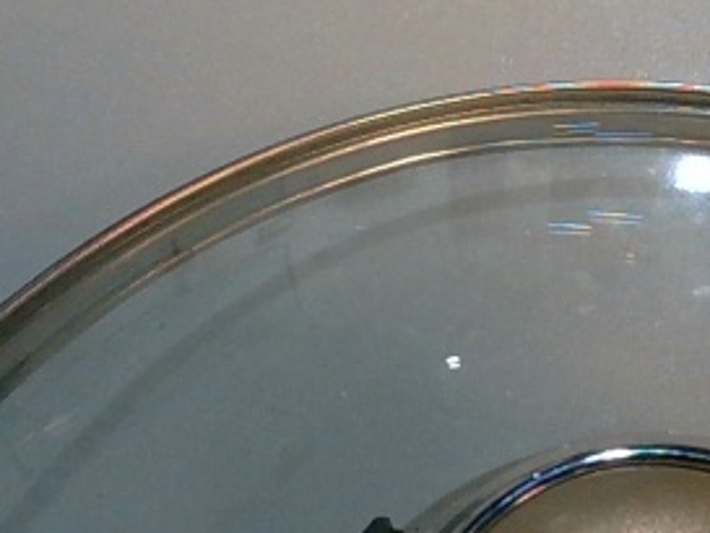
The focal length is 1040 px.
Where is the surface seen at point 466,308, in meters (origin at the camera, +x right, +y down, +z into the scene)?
(0.020, 0.007, 0.185)

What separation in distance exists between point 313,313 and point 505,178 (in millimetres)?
42

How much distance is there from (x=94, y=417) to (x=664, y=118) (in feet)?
0.365

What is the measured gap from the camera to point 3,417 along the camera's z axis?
179mm

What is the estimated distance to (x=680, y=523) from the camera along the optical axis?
7.7 centimetres

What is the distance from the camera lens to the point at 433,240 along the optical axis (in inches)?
7.43

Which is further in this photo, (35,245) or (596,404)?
(35,245)

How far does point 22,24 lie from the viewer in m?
0.252

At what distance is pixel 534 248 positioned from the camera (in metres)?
0.185

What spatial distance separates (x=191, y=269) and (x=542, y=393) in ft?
0.212

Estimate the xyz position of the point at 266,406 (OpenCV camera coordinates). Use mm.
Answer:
(-15, 25, 185)

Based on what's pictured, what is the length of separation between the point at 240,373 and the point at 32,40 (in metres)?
0.106

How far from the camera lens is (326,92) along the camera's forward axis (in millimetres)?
223

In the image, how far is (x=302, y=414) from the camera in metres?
0.184

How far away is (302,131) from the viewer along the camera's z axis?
21.8 cm

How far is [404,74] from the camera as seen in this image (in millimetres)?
221

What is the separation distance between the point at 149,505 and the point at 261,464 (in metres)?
0.019

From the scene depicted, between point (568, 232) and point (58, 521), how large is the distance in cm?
9.9

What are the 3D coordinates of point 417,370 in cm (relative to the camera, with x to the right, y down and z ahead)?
(1.1, 1.8, 18.4)

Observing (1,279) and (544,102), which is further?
(1,279)

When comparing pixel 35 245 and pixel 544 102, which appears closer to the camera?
pixel 544 102
